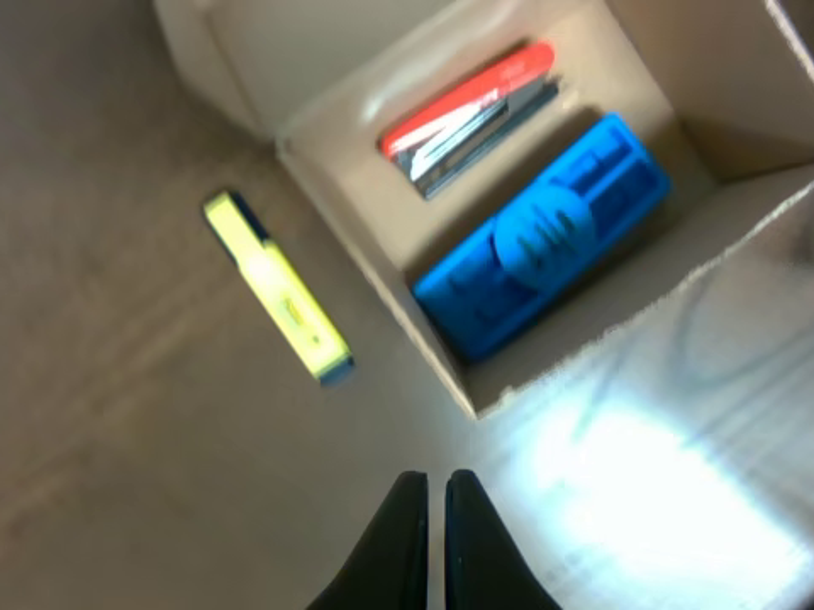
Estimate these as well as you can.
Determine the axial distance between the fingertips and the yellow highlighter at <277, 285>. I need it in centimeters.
21.2 centimeters
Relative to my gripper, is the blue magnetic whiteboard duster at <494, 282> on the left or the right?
Right
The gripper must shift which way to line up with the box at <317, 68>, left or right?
Left
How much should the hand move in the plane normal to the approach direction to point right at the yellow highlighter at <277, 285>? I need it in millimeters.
Left: 87 millimeters, down: 54 millimeters
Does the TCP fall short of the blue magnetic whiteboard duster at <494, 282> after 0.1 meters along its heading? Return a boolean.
True
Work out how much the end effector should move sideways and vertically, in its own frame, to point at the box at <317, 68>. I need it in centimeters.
Left: 6.4 centimeters, up: 5.6 centimeters
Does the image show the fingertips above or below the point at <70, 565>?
Above
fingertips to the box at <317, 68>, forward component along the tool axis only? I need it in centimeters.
26.1 centimeters
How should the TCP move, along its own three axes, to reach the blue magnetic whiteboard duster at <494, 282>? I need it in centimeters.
Right: 3.3 centimeters, down: 4.6 centimeters, forward: 19.9 centimeters
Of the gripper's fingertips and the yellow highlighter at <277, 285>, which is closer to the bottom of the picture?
The gripper's fingertips
